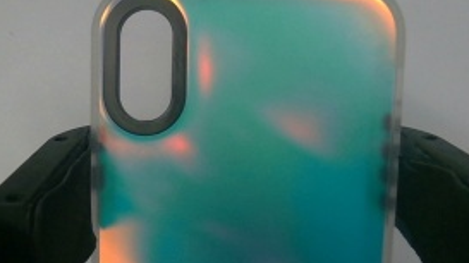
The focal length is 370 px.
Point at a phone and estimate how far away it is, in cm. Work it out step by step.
Position in the image: (244, 181)
Endpoints: (93, 155), (394, 155)
Size in the image = 394 − 93 = 301 px
True size ≈ 6.5 cm
Distance from the camera = focal length × true size ÷ size in the image = 370 × 6.5 ÷ 301 = 8.0 cm
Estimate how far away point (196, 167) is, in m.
0.080
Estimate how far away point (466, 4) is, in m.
0.169
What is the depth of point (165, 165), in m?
0.080
